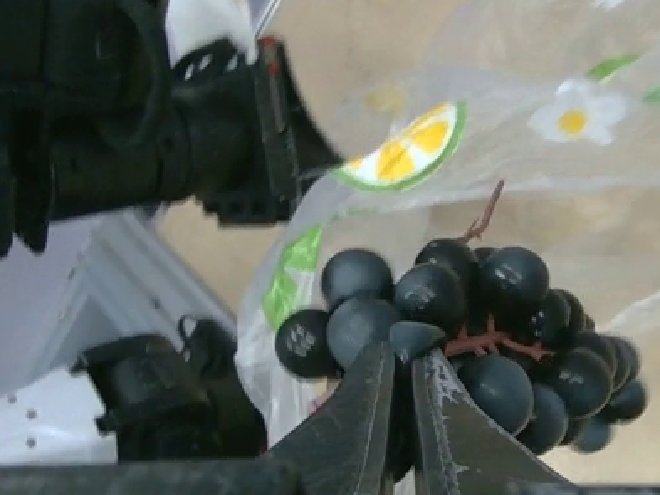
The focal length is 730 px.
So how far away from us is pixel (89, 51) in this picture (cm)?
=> 29.4 cm.
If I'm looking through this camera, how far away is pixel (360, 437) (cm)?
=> 9.3 cm.
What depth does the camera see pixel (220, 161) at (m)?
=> 0.374 m.
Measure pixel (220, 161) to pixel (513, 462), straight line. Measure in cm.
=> 30.8 cm.
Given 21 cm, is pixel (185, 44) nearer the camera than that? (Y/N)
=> N.
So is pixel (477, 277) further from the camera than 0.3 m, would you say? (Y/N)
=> N.
